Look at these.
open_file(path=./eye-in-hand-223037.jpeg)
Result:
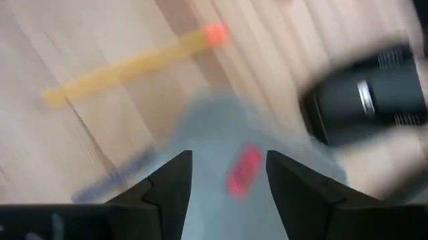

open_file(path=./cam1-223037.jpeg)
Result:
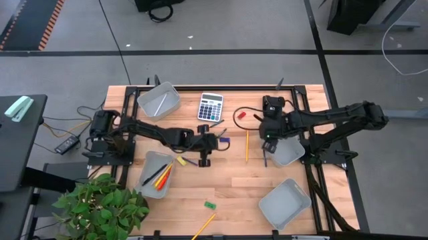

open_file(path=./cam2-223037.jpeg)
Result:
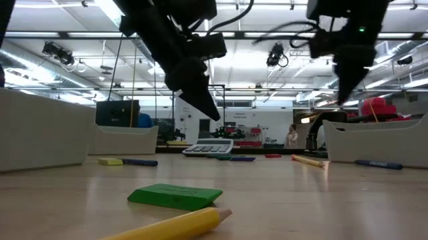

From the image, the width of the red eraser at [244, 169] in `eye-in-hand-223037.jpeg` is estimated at 27 mm.
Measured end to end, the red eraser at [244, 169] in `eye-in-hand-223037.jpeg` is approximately 57 mm.
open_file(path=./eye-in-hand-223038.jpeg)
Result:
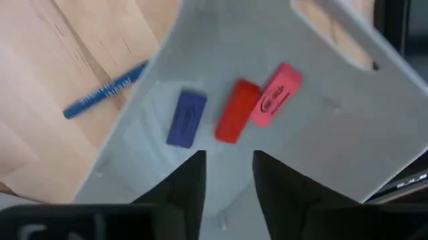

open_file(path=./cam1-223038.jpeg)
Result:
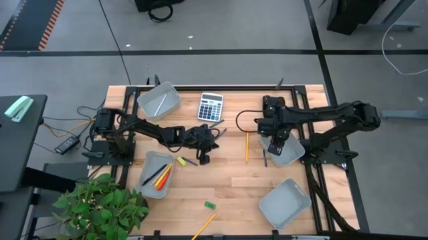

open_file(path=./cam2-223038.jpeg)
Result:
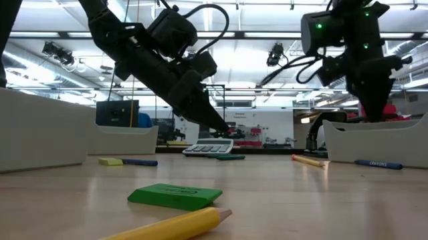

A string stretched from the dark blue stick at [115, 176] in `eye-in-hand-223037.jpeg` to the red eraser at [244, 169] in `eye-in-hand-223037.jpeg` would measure 128 mm.
